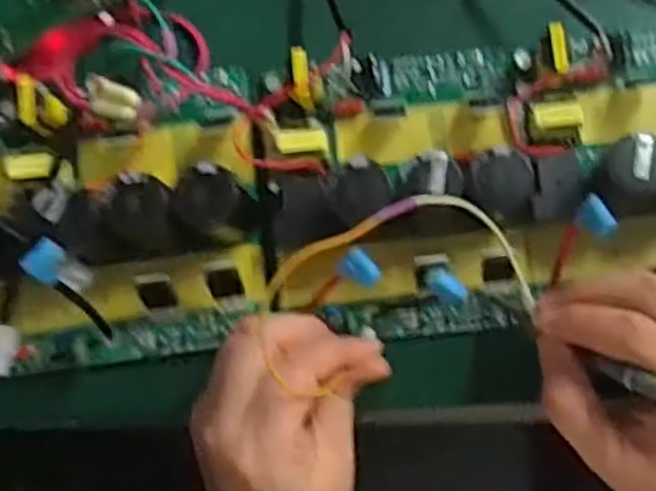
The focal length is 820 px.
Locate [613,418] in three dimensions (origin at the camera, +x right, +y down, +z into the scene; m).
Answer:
(0.119, 0.071, 0.337)

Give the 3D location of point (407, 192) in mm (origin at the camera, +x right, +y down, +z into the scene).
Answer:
(35, -24, 351)

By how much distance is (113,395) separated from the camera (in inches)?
16.49

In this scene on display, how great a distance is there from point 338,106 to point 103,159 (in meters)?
0.121

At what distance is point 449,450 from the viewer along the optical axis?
55.8 cm

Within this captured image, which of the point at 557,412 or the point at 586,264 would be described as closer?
the point at 557,412

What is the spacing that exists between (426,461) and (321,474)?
21.2cm

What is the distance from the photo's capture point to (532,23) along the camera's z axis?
1.316 feet

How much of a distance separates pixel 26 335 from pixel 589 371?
0.854 feet

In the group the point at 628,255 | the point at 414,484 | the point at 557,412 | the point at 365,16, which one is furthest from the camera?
the point at 414,484

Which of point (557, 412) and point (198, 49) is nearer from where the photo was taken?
point (557, 412)

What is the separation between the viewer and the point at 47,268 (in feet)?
1.189

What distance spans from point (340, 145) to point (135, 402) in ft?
0.535

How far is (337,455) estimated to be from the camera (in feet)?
1.219

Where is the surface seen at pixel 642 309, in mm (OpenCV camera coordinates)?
(123, 25, 315)

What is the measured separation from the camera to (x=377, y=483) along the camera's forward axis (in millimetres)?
560

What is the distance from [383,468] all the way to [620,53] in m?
0.315

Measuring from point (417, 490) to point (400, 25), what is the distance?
310 millimetres

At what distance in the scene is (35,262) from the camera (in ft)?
1.182

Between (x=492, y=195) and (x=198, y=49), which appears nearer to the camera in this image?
(x=492, y=195)

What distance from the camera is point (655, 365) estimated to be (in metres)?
0.306

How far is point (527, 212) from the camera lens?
0.378m

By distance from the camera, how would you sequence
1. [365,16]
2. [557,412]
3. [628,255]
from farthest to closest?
[365,16] → [628,255] → [557,412]
